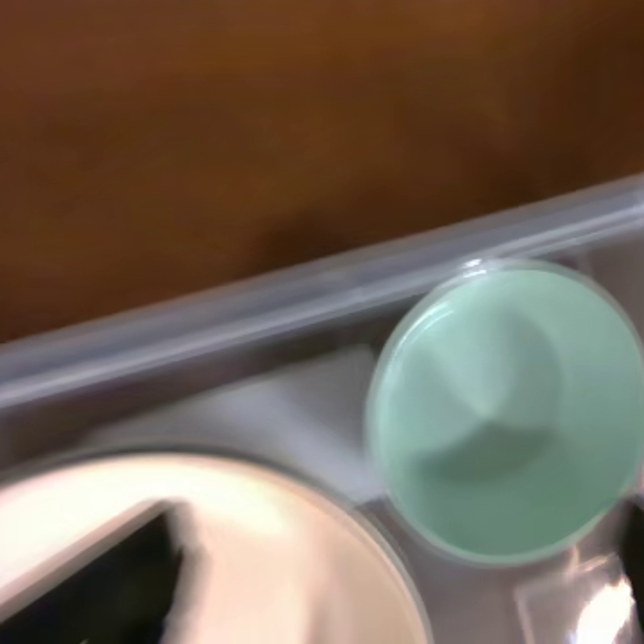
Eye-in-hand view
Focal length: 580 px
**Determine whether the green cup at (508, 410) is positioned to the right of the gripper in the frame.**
Yes

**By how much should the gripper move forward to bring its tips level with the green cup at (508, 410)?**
Close to 15.0 centimeters.

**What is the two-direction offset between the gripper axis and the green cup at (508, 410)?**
It's 4.7 centimeters right and 8.0 centimeters down in the gripper's frame.

